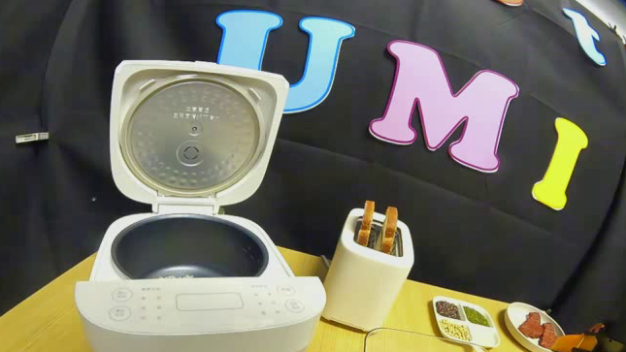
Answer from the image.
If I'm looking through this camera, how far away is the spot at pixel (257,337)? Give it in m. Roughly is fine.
0.20
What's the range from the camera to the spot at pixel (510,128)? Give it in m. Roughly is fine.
0.68
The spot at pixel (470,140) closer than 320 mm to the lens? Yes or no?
No.
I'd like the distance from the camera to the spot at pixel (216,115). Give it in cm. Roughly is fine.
42
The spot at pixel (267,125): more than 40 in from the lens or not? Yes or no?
No.
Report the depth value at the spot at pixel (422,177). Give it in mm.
731
